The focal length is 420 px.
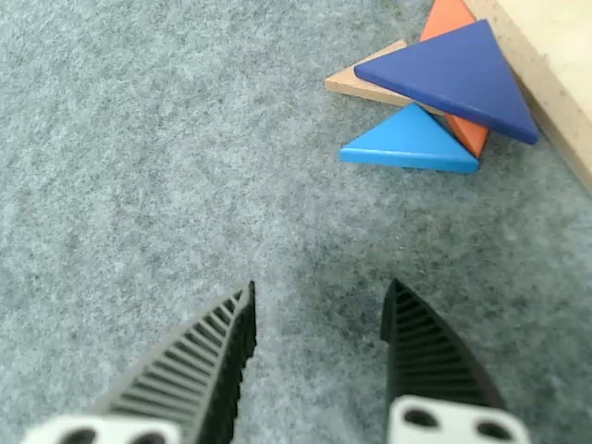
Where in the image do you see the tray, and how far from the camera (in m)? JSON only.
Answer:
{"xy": [560, 65], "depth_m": 0.125}

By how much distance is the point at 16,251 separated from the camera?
18.9 cm

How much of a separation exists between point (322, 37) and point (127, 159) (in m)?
0.10

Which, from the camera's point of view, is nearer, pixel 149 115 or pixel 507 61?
pixel 507 61

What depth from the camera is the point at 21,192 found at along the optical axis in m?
0.20

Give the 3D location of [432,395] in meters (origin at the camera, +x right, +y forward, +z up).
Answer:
(0.030, 0.087, -0.037)

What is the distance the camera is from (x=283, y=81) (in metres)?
0.17

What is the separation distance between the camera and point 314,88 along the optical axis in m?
0.17

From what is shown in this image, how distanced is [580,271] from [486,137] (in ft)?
0.16

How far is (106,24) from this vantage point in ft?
0.68

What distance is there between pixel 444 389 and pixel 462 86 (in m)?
0.09

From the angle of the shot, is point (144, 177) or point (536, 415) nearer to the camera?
point (536, 415)

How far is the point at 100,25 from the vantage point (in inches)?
8.22

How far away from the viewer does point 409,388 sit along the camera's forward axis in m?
0.09

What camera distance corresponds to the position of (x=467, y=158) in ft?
0.42

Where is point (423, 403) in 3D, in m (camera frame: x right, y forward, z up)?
(0.025, 0.079, -0.035)

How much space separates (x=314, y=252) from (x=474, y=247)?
52mm
